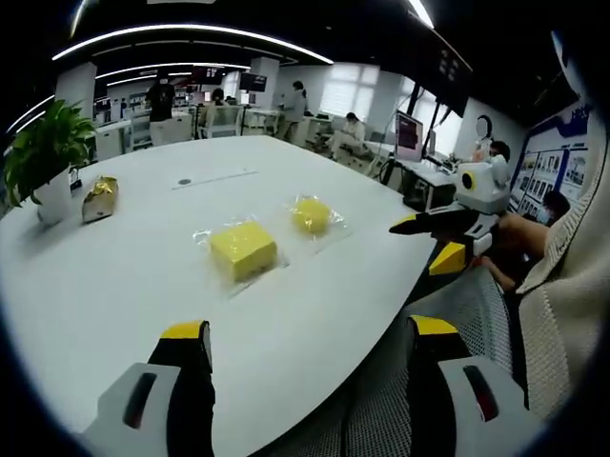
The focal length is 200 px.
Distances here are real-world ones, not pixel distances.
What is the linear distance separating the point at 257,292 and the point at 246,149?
2.642 ft

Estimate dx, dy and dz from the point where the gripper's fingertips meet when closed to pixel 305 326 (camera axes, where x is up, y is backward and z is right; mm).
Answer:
(-78, -122, -2)

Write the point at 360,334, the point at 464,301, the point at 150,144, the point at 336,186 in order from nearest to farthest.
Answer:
the point at 464,301 < the point at 360,334 < the point at 336,186 < the point at 150,144

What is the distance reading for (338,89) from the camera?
174.96 inches

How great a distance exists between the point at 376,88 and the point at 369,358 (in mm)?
5361

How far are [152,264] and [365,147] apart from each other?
4.134 meters

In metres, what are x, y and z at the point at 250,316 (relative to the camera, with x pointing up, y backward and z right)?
(-0.115, -0.240, -0.077)

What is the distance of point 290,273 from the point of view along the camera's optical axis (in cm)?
32.0

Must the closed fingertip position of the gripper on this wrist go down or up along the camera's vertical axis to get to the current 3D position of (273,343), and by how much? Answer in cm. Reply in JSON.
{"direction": "down", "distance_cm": 8.9}

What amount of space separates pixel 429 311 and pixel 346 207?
37.9 centimetres

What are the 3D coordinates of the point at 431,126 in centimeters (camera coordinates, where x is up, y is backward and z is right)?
(92.5, -139.3, 109.9)

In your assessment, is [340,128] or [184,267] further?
[340,128]

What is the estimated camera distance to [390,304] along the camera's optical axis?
0.301 meters

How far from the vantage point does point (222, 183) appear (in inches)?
21.16

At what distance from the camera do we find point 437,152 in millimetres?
3461

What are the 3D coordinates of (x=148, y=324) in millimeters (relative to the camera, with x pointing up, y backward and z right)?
(-125, -179, -210)

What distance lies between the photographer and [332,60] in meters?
4.139

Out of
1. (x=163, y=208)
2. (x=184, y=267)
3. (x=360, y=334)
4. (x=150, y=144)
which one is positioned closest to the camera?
(x=360, y=334)

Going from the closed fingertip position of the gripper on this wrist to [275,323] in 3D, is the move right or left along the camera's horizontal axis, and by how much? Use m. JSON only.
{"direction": "left", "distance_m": 0.040}

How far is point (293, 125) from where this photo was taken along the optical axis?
3514mm

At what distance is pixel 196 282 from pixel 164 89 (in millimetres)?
2831

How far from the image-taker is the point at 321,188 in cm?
63.2

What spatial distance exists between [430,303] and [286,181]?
524 mm

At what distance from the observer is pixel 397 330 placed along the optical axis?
0.264 metres

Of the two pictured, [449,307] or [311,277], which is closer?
[449,307]

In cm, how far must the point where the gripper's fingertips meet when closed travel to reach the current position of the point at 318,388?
14.1

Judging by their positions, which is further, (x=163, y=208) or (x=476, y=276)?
(x=163, y=208)
